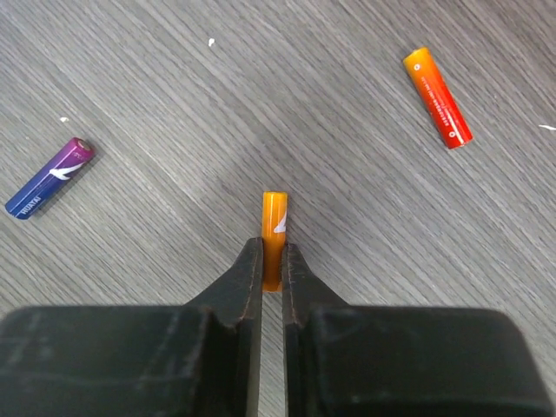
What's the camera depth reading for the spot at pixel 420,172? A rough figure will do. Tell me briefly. 147 mm from the camera.
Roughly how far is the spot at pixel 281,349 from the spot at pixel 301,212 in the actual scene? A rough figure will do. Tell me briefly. Looks like 64 mm.
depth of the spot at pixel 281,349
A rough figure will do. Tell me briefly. Depth: 156 mm.
